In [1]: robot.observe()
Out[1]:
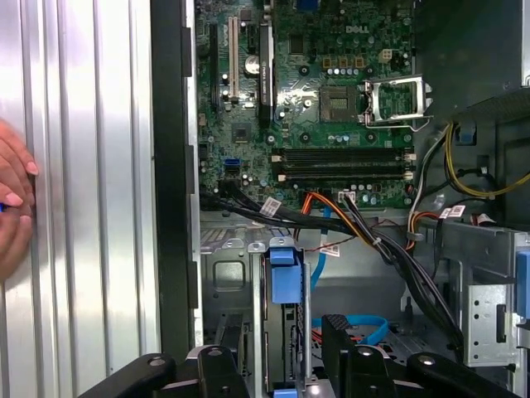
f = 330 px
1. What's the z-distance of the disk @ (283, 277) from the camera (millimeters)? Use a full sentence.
From the lens, the disk @ (283, 277) is about 233 mm away.
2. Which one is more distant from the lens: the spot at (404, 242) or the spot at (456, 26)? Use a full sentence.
In this photo, of the spot at (404, 242) and the spot at (456, 26), the more distant one is the spot at (404, 242).
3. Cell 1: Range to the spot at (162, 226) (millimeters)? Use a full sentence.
Looking through the camera, the spot at (162, 226) is about 211 mm away.
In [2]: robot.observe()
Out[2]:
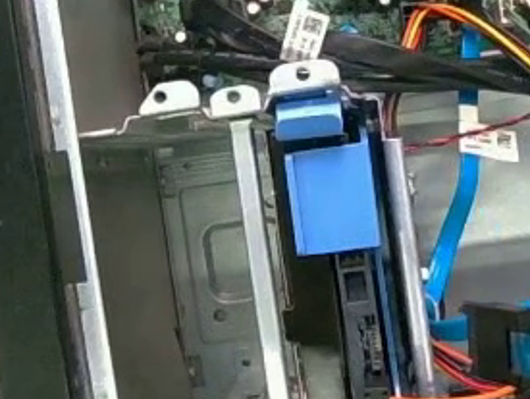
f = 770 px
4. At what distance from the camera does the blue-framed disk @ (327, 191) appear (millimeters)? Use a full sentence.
From where the picture was taken, the blue-framed disk @ (327, 191) is about 190 mm away.
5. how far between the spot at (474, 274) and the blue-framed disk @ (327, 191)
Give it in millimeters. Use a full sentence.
The estimated distance from the blue-framed disk @ (327, 191) to the spot at (474, 274) is 176 mm.
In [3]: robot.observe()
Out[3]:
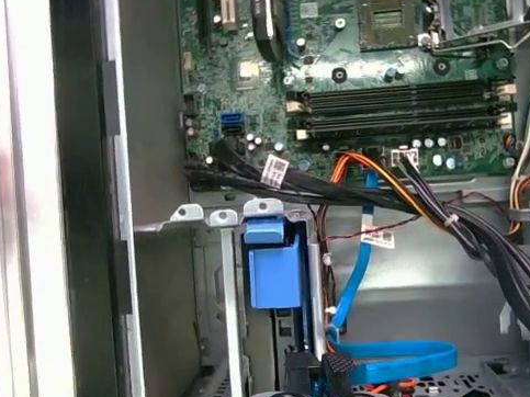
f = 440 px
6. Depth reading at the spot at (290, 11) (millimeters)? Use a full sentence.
Judging by eye, the spot at (290, 11) is 330 mm from the camera.
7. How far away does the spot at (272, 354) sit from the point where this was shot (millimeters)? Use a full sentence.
The z-distance from the camera to the spot at (272, 354) is 194 mm.
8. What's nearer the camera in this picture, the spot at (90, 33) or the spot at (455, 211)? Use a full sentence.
The spot at (90, 33) and the spot at (455, 211) differ in depth, and the closer of them is the spot at (90, 33).
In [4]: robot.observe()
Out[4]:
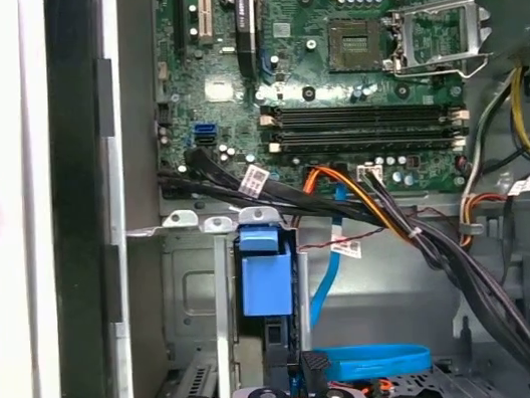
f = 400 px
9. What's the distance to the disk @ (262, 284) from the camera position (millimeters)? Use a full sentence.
The distance from the camera to the disk @ (262, 284) comes out to 174 mm.
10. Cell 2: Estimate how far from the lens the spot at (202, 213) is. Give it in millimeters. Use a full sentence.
Relative to the camera, the spot at (202, 213) sits at a depth of 352 mm.
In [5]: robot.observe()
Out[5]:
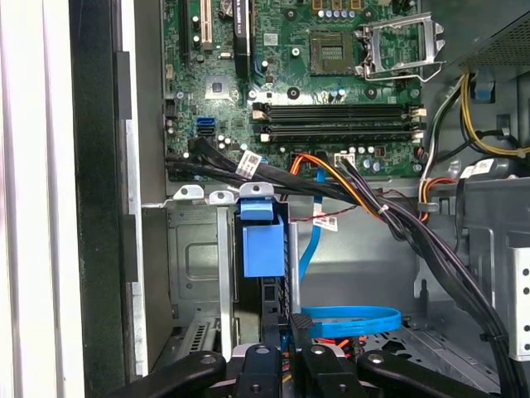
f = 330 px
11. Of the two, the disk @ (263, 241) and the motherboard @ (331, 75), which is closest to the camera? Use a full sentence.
Of the disk @ (263, 241) and the motherboard @ (331, 75), the lower depth value goes to the disk.
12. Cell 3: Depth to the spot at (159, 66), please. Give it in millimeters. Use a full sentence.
The picture puts the spot at (159, 66) at a depth of 286 mm.
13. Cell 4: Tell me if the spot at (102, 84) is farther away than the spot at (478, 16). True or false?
False
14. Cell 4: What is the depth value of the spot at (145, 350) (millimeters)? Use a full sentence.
From where the picture was taken, the spot at (145, 350) is about 250 mm away.
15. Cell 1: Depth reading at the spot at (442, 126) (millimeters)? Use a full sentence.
The spot at (442, 126) is at a depth of 377 mm.
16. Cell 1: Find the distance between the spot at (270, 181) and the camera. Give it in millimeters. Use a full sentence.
The spot at (270, 181) appears at a camera distance of 369 mm.
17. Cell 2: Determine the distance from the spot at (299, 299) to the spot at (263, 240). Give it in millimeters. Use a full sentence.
The spot at (263, 240) lies at a distance from the spot at (299, 299) of about 18 mm.
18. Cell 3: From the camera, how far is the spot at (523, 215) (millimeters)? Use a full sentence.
The camera is separated from the spot at (523, 215) by 277 mm.
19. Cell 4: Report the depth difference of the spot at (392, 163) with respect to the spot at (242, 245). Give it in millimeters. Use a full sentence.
Subtracting the depth of the spot at (242, 245) from that of the spot at (392, 163) gives 138 mm.
